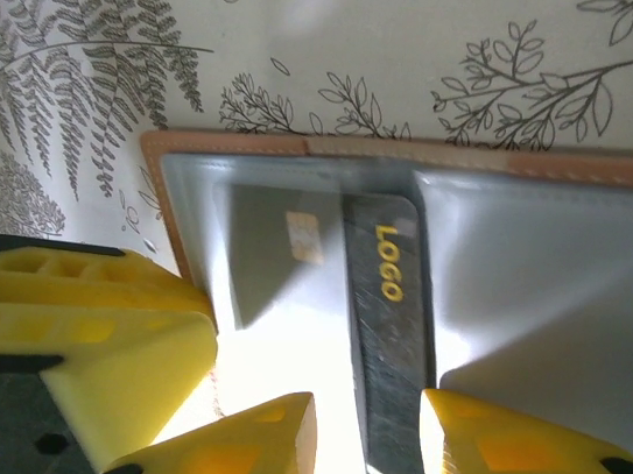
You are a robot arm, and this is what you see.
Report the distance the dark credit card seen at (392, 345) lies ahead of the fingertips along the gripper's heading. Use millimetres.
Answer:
16 millimetres
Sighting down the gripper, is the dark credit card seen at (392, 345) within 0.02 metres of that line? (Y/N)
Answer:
Y
